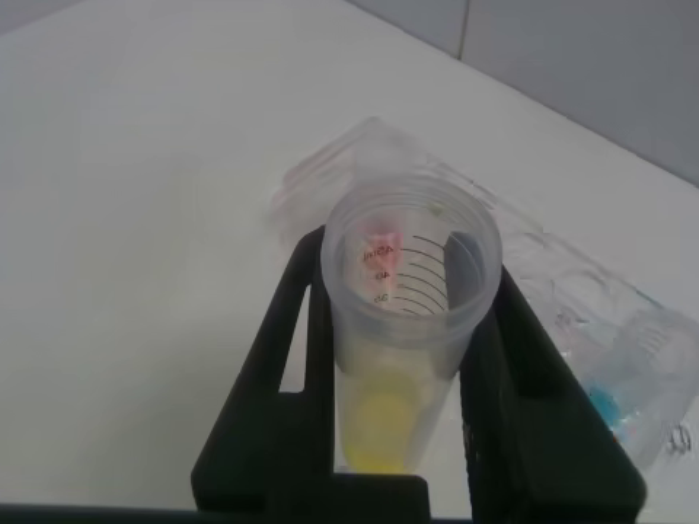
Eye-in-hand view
How far from the camera would you say the spot at pixel (108, 69) is in m?
=> Around 0.518 m
How far does the camera sit from the spot at pixel (200, 133) in m?
=> Around 0.445 m
is the spot at pixel (243, 392) behind the spot at pixel (149, 296) depth-wise
=> No
is the spot at pixel (616, 236) behind the spot at pixel (60, 147) depth-wise
=> No
